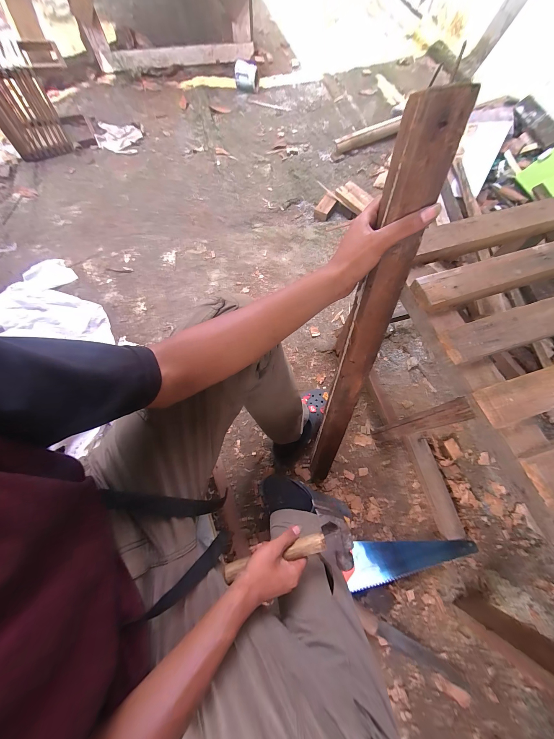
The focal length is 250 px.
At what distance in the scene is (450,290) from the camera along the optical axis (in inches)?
16.67

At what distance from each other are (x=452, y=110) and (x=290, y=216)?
3.419 ft

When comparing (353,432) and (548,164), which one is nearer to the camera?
(353,432)

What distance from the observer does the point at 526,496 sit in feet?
1.148

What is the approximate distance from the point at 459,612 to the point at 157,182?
74.43 inches

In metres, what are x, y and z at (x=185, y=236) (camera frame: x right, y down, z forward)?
(-0.388, -0.561, 1.033)

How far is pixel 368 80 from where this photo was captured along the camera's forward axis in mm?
1679

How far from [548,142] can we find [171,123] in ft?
6.210

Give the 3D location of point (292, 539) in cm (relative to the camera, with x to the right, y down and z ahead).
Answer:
(2.6, 29.1, 41.9)

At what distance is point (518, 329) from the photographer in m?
0.394

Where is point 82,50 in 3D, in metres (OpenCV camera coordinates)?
(-1.222, -2.003, 1.540)

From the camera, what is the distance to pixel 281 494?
60.3 centimetres

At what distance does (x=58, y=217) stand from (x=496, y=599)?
199.8 cm

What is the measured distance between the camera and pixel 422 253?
45.9cm

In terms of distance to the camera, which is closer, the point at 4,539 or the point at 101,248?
the point at 4,539

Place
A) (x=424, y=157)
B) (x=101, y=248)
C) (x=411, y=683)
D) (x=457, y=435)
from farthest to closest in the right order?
(x=101, y=248), (x=457, y=435), (x=411, y=683), (x=424, y=157)

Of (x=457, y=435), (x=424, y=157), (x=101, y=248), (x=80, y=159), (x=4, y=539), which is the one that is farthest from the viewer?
(x=80, y=159)

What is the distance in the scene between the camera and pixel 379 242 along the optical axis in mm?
274

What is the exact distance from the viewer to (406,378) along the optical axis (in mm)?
846

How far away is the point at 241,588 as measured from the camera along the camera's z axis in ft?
1.160

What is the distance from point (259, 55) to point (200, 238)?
1730 mm

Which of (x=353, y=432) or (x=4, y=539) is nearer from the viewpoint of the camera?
(x=4, y=539)

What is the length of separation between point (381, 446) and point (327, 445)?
10.44 inches
